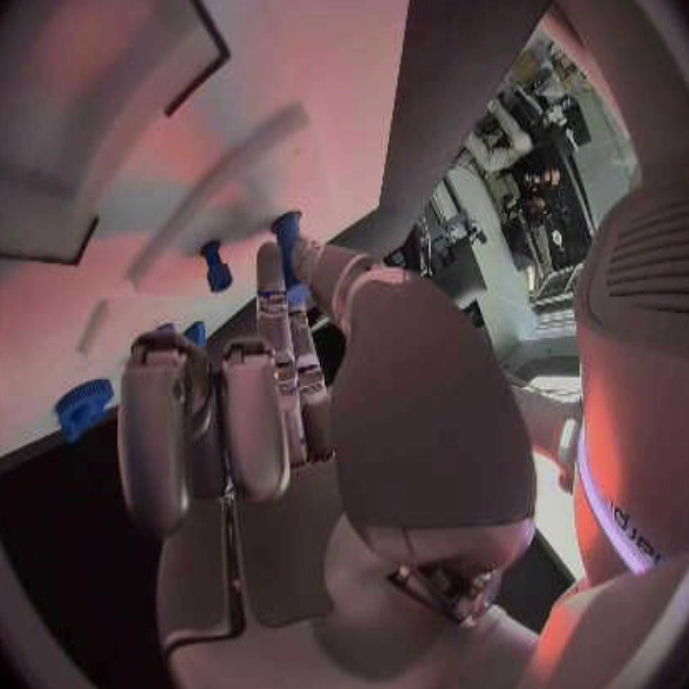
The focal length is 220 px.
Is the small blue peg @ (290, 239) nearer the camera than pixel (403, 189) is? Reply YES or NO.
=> YES.
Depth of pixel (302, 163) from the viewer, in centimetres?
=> 10.0 cm.
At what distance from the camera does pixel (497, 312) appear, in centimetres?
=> 267.4 cm.
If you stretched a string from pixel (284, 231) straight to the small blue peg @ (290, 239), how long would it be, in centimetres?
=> 0.7 cm.
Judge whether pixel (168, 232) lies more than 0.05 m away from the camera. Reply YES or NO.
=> YES.
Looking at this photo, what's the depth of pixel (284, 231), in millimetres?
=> 124 mm.
